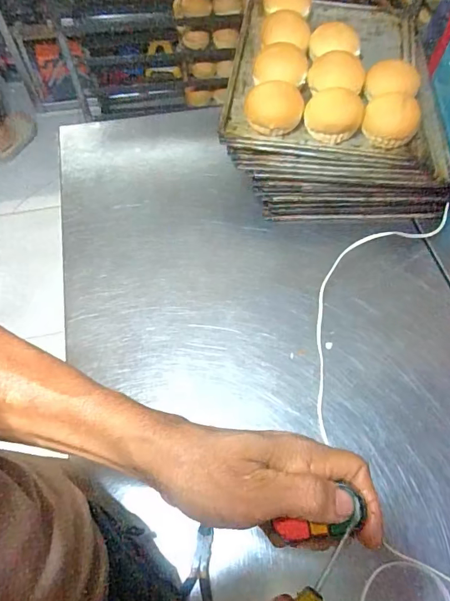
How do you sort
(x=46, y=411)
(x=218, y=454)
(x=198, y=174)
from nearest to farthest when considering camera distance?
(x=218, y=454) → (x=46, y=411) → (x=198, y=174)

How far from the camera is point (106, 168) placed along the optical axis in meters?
0.83

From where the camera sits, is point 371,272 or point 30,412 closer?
point 30,412

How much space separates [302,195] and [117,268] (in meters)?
0.33

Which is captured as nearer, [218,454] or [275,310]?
[218,454]

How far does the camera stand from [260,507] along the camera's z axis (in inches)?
8.48

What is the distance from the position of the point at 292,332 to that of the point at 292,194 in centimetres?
24.1

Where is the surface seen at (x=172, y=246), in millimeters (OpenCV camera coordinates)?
(-89, -91, 738)

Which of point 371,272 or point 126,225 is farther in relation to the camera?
point 126,225

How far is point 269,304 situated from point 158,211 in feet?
0.90

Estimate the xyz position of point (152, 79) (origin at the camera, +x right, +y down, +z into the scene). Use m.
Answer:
(-0.290, -0.899, 1.790)

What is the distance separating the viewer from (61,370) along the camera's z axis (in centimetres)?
29.8

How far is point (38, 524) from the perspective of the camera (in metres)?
0.30

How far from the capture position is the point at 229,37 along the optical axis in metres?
1.38

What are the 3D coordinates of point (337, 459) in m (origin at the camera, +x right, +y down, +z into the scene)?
(0.066, 0.093, 0.243)

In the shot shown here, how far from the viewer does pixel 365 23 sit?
34.54 inches

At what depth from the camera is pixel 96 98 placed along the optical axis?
75.71 inches

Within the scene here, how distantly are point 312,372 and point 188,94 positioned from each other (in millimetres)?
1359

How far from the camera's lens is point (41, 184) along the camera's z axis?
5.977 ft

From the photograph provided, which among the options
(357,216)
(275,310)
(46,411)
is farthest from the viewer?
(357,216)

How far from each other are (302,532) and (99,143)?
0.83 meters

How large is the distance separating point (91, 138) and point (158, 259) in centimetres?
33.4

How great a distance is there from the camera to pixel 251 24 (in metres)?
0.85
